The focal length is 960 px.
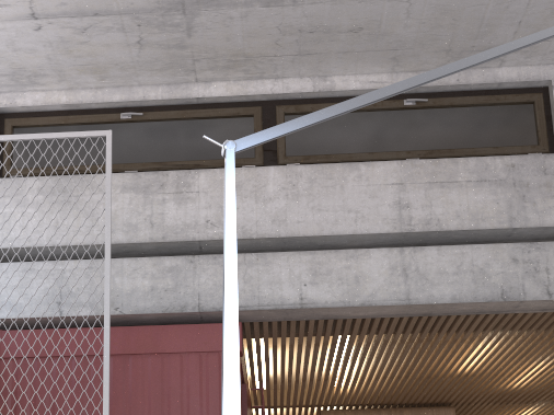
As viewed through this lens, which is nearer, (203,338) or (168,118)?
(203,338)

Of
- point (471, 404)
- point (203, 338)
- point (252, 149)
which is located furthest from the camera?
point (471, 404)

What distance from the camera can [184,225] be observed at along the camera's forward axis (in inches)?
286

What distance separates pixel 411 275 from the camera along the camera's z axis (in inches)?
280

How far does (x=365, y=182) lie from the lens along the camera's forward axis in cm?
739

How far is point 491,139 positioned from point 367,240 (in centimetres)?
124

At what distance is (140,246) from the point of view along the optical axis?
7307 millimetres

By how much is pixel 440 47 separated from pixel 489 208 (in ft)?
4.08

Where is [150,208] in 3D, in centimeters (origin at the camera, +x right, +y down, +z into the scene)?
(-96, 1, 732)

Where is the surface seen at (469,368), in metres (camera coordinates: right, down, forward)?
(1.83, 1.53, 9.16)

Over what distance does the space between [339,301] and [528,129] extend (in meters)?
2.02

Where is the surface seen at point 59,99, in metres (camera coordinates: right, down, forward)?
(-1.72, -0.85, 7.68)

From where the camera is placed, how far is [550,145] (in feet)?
24.9

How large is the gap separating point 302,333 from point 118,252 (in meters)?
1.61

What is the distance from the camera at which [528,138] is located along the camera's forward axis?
764 centimetres

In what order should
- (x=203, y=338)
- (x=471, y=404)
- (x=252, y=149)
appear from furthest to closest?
(x=471, y=404)
(x=252, y=149)
(x=203, y=338)

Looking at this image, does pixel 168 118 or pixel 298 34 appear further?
pixel 168 118

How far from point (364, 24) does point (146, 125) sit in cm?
186

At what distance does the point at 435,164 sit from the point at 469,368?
2592 mm

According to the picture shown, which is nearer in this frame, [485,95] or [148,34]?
[148,34]

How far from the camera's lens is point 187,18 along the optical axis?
6913 millimetres

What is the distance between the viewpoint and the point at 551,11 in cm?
709

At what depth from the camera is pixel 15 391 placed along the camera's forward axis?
690cm
